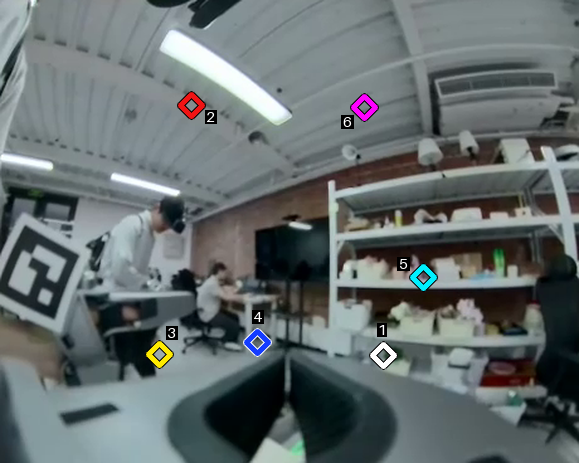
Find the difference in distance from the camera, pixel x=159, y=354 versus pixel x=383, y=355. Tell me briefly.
Measured from the camera, pixel x=159, y=354 sits behind pixel x=383, y=355 by 0.47 m.

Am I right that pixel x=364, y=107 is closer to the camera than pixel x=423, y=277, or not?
Nope

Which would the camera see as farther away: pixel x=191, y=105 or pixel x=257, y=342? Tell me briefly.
Comparing pixel x=257, y=342 and pixel x=191, y=105, the more distant object is pixel x=257, y=342.

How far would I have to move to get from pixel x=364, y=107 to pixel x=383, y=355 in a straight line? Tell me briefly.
Taking depth into account, pixel x=364, y=107 and pixel x=383, y=355 are 2.58 m apart.

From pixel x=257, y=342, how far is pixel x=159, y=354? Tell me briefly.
Measured in 3D, the distance from pixel x=257, y=342 to pixel x=159, y=354 is 1.43 m.

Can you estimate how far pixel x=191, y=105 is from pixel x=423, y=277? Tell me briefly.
The actual distance between pixel x=423, y=277 and pixel x=191, y=105 is close to 2.82 m.

